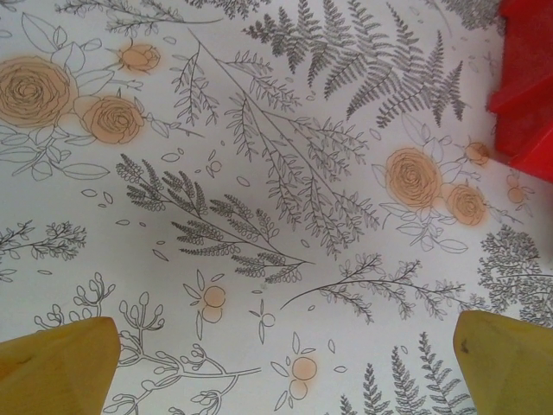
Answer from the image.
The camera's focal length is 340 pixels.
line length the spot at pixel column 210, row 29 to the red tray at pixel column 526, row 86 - 0.20 metres
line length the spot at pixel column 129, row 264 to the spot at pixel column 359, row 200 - 0.13 metres
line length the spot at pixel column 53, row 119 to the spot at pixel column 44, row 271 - 0.07 metres
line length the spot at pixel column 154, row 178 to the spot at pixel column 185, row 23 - 0.10 metres
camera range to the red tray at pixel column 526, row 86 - 0.21 metres
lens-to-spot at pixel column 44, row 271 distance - 0.15 metres
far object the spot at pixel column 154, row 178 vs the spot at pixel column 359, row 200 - the spot at pixel column 359, row 200
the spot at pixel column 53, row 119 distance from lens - 0.17 metres
